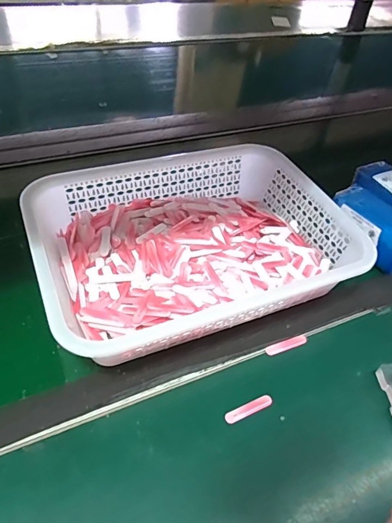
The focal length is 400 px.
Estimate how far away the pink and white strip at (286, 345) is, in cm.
44.1
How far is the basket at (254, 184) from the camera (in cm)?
48.8
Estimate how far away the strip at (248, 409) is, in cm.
38.7
